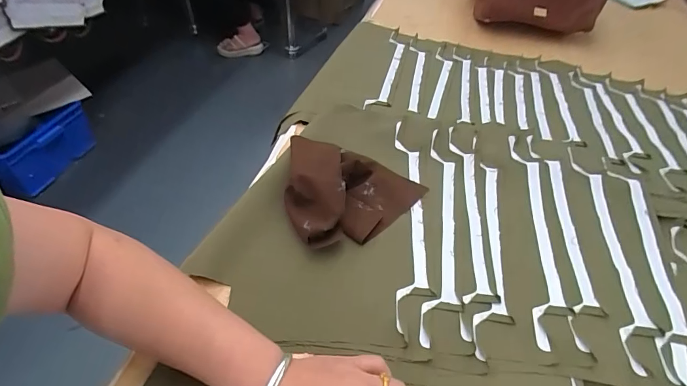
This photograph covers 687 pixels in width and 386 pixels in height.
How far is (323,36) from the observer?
87.66 inches

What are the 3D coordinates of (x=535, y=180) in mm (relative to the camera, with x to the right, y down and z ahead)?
(259, -17, 540)

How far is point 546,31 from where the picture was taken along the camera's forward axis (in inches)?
33.11

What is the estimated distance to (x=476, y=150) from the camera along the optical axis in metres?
0.57

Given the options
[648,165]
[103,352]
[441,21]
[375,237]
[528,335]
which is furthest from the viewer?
[441,21]

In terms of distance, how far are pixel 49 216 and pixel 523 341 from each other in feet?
1.42

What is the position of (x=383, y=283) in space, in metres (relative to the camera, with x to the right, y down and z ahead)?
(0.044, 0.099, 0.437)

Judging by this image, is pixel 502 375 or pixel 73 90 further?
pixel 73 90

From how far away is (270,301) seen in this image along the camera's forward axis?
42.3cm

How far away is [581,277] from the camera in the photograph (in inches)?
17.68

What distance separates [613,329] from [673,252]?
152 millimetres

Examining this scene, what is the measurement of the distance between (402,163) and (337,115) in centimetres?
13.0

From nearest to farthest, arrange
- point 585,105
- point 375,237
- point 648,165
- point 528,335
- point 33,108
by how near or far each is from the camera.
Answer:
point 528,335
point 375,237
point 648,165
point 585,105
point 33,108

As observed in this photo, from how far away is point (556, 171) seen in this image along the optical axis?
549 millimetres

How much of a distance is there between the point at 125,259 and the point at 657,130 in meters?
0.77

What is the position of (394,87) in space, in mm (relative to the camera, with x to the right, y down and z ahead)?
(89, -181, 692)

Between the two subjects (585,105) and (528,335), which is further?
(585,105)

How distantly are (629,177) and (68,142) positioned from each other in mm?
1709

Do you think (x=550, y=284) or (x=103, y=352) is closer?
(x=103, y=352)

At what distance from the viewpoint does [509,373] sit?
374 mm

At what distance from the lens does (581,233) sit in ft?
1.61

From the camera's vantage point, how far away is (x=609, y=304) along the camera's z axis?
42.7 cm

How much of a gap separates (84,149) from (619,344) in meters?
1.72
